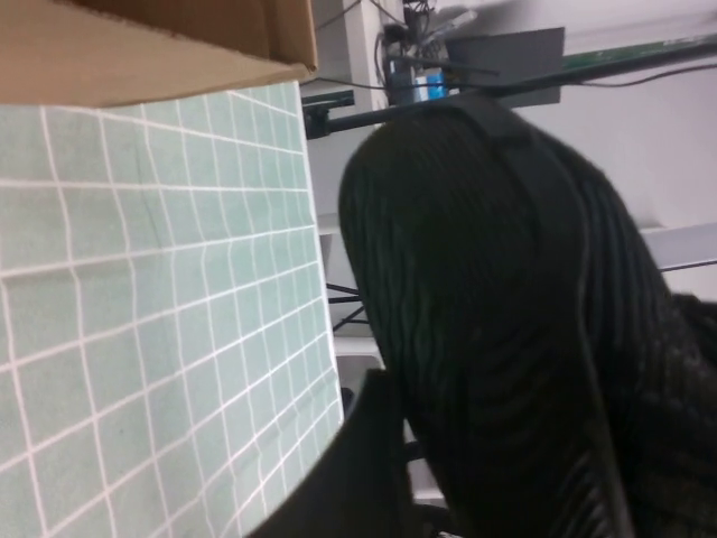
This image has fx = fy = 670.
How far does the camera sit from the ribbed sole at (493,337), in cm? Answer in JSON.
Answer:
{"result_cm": 8.6}
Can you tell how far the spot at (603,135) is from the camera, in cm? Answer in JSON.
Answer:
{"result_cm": 202.5}
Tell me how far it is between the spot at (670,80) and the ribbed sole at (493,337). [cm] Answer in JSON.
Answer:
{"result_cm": 216.7}
